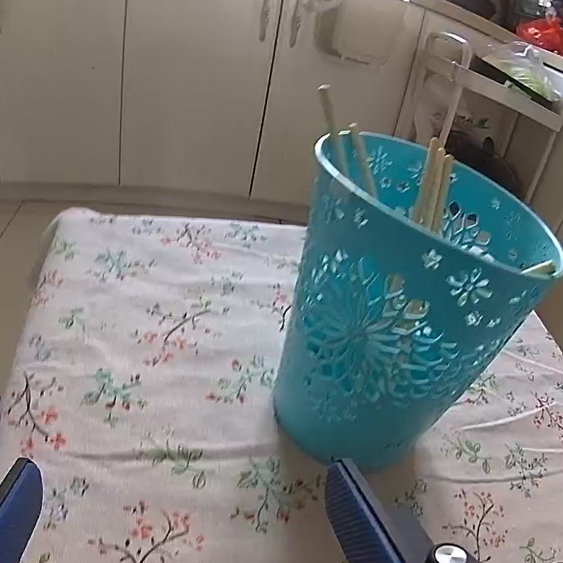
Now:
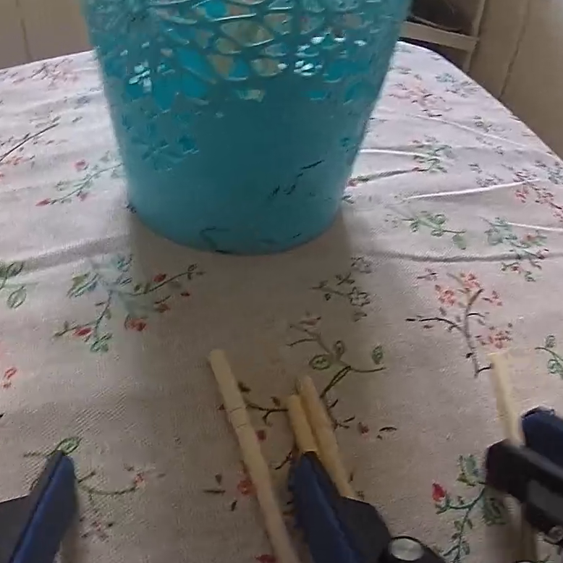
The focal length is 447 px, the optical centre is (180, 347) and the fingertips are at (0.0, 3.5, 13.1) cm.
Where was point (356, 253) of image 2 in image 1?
[418, 476]
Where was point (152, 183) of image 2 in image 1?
[310, 420]
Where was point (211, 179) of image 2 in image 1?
[356, 435]
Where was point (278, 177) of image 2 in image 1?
[393, 439]
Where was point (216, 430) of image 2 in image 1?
out of view
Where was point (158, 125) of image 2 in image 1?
[335, 396]
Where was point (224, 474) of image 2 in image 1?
out of view
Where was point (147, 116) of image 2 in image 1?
[330, 388]
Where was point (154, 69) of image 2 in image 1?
[351, 373]
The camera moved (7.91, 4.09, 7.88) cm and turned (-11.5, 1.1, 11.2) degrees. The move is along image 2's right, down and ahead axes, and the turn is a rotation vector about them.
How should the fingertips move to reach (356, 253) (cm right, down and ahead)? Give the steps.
Match in image 1: (418, 476)
Lens distortion: too large to triangulate
Estimated depth: about 17.8 cm
Right of the camera: about 7.5 cm
Down from the camera: about -4.0 cm
From the fingertips = (right, down, depth) - fingertips = (7.5, -4.0, 17.8) - (0.0, 3.5, 13.1) = (7.5, -7.5, 4.7) cm
If I closed now, would that point be between the fingertips? no
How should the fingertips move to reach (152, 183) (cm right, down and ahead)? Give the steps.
Match in image 1: (310, 420)
Lens distortion: small
With the camera's turn undone = (310, 420) rotated by (11.5, -1.1, -11.2) degrees = (303, 305)
Disparity in x = 303 - 152 = 151 px
Pixels from centre = 303 - 180 = 123 px
Depth = (focal length * move right - pixels from centre * move ahead) / disparity = (447 * 7.91 - 123 * 7.88) / 151 = (3535.77 - 969.24) / 151 = 2566.53 / 151 = 17.0 cm
Right of the camera: about -1.1 cm
Down from the camera: about -6.6 cm
From the fingertips = (right, down, depth) - fingertips = (-1.1, -6.6, 17.0) - (0.0, 3.5, 13.1) = (-1.1, -10.1, 3.9) cm
If I closed now, would that point be between the fingertips? no
